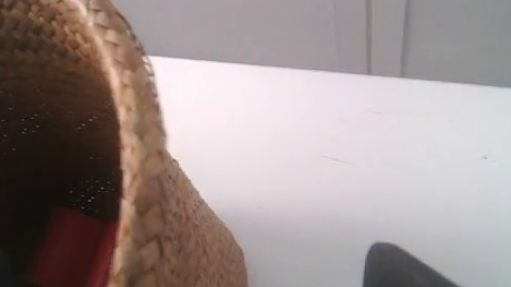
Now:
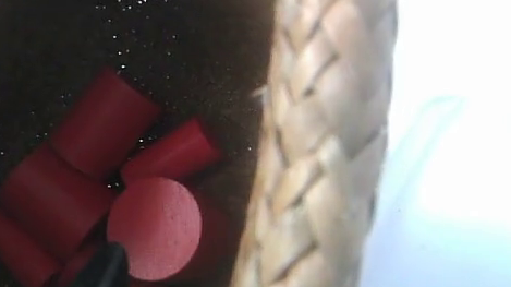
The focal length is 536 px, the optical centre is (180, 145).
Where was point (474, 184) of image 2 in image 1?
out of view
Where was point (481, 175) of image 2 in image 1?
out of view
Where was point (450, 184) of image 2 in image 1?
out of view
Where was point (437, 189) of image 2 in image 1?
out of view
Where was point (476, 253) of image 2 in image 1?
out of view
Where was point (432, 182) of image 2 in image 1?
out of view
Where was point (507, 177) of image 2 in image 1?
out of view
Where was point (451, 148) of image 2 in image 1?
out of view
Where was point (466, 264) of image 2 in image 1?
out of view
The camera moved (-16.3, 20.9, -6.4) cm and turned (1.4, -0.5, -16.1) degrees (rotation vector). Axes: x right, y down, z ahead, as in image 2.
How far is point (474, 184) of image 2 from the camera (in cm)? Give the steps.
Match in image 1: out of view, so can't triangulate
Depth by eye ≈ 33.2 cm
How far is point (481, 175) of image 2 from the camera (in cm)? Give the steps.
Match in image 1: out of view, so can't triangulate
Depth by eye ≈ 33.5 cm
